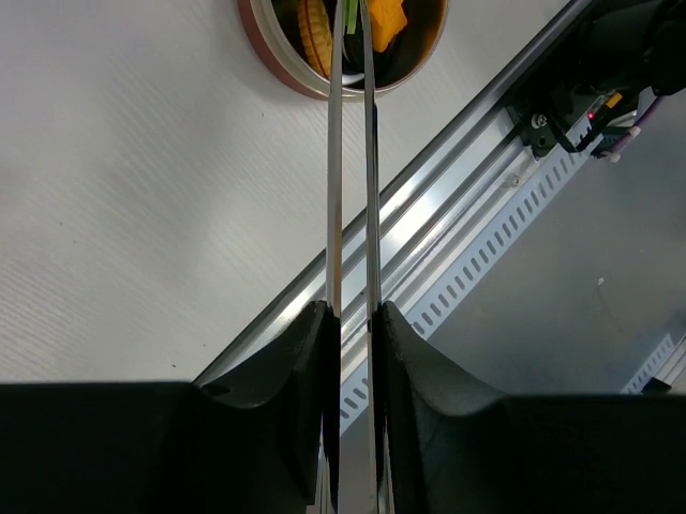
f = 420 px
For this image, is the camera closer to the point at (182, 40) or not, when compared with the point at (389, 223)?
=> Yes.
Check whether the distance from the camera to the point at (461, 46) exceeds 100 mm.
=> Yes.
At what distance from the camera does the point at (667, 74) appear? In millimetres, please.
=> 289 mm.
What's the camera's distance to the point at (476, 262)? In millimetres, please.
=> 382 mm.
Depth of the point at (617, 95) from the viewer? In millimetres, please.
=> 392 mm.
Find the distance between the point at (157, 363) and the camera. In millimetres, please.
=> 280 mm.
